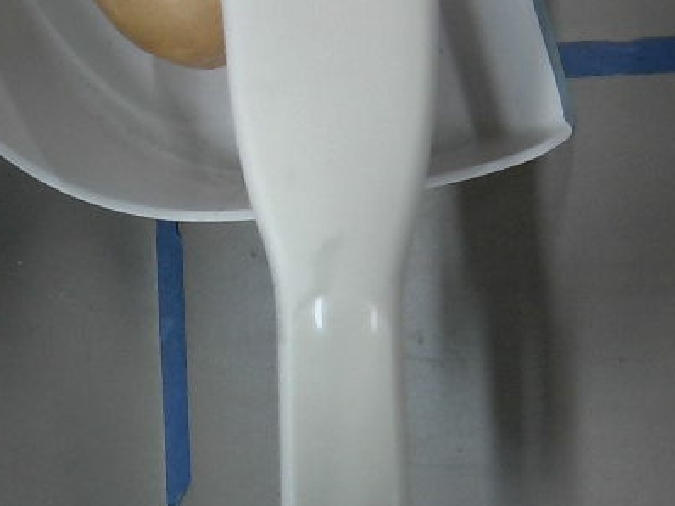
Can you estimate how far the surface at 357,347 is from the surface at 579,0?
A. 15 cm
B. 23 cm
C. 36 cm
D. 57 cm

A

Tell me the distance between the camera and the surface at 348,338.
A. 40 cm
B. 14 cm
C. 20 cm
D. 28 cm

B

How much more depth does the surface at 562,279 have than the surface at 357,347?
A. 4 cm
B. 11 cm
C. 5 cm
D. 7 cm

B

